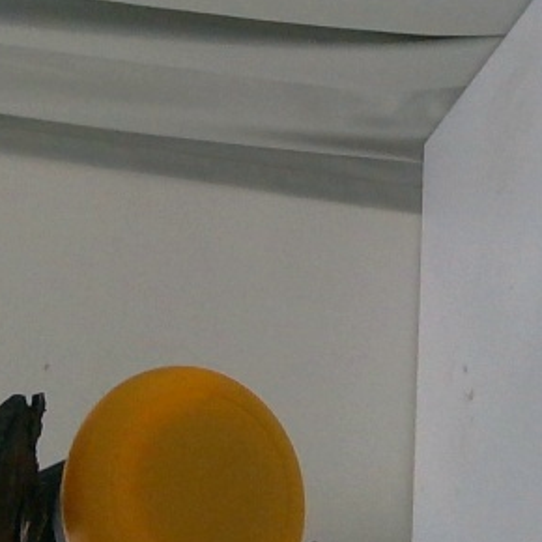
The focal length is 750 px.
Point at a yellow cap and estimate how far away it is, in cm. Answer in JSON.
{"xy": [184, 479], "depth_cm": 9.8}
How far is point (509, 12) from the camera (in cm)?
67.1
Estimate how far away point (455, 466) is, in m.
0.714
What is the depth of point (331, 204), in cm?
91.4
